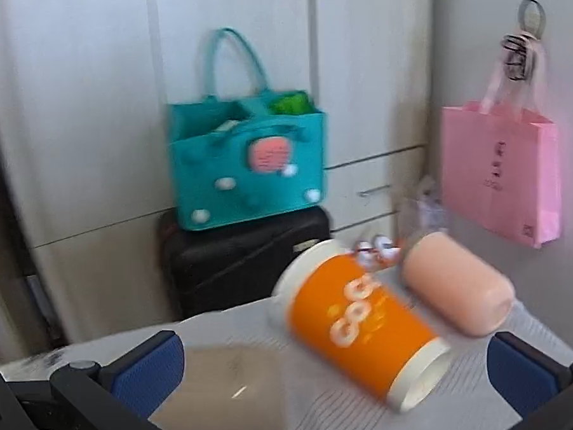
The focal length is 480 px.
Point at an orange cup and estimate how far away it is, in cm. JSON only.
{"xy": [337, 307], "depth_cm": 35.6}
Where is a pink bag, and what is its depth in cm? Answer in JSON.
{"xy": [499, 149], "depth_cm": 96.8}
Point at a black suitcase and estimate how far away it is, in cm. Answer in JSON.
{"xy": [227, 266], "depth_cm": 89.1}
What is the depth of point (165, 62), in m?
0.87
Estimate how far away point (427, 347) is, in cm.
32.7
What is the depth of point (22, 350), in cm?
107.6
